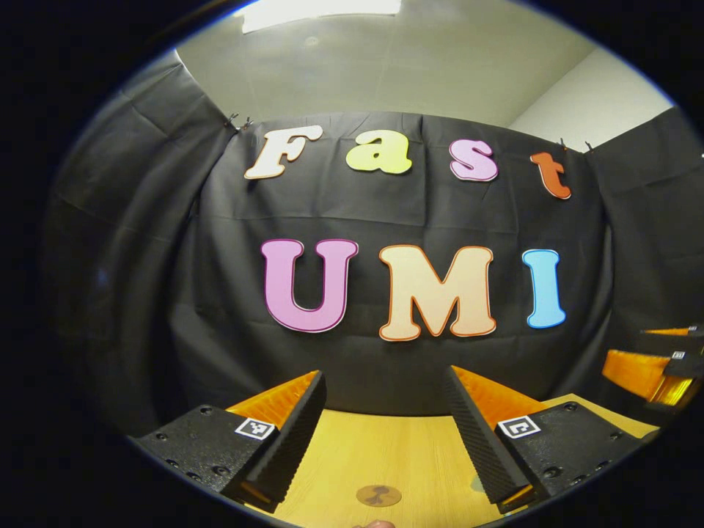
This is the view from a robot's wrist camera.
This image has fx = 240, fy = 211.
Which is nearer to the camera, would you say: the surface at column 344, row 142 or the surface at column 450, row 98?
surface at column 344, row 142
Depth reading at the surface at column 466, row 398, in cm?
9.4
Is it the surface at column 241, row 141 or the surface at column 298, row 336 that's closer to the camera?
surface at column 298, row 336
